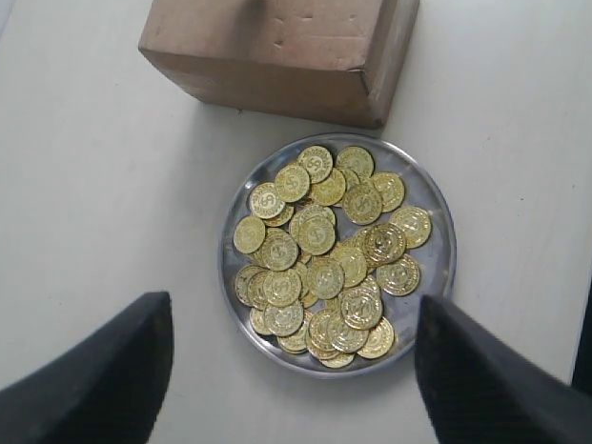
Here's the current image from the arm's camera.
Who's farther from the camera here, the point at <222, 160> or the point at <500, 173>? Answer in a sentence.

The point at <222, 160> is the farther one.

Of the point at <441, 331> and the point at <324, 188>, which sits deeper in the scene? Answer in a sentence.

The point at <324, 188> is deeper.

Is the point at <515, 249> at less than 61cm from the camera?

yep

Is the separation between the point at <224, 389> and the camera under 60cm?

yep

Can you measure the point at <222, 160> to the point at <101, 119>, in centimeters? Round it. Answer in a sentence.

It's about 17cm.

